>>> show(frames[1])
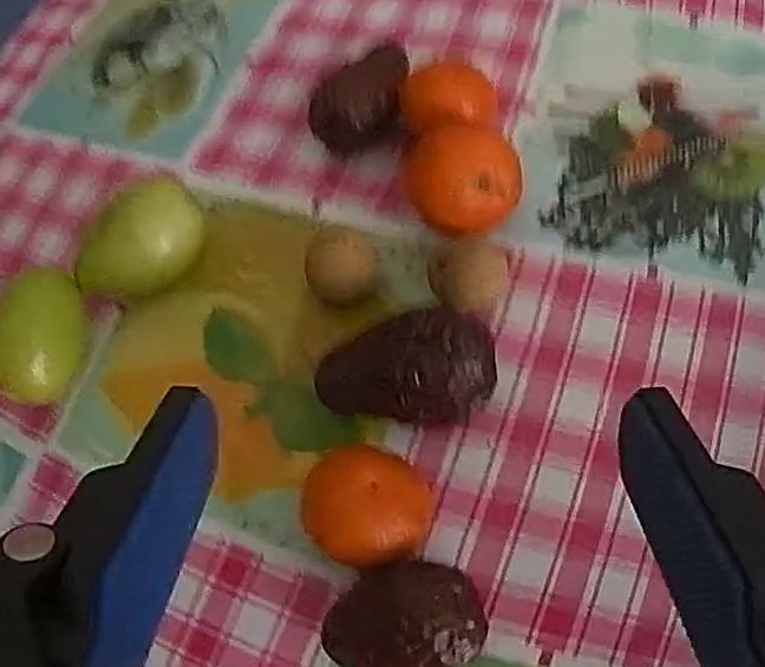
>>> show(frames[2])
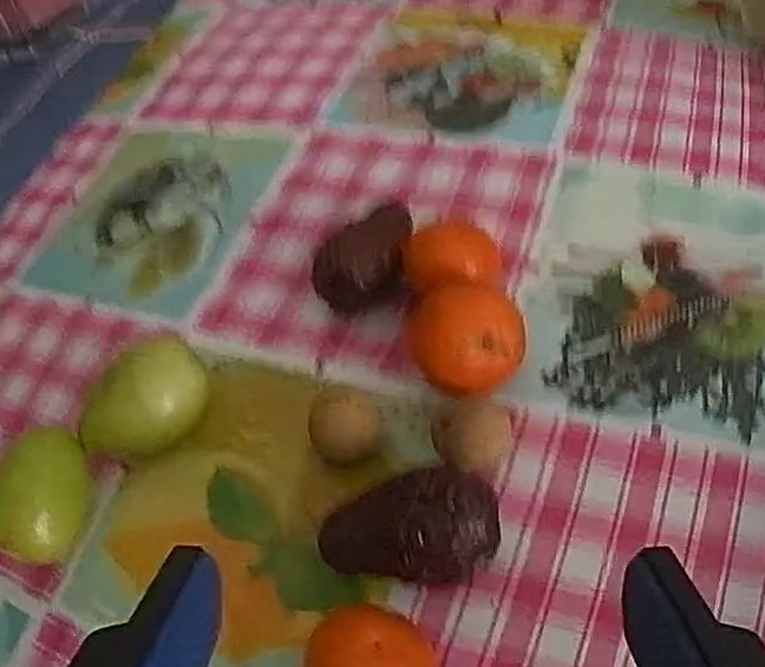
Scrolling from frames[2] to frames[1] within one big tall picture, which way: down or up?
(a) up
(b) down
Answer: b
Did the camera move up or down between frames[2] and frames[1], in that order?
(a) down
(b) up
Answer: a
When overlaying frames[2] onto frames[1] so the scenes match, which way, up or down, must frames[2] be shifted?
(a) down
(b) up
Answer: b
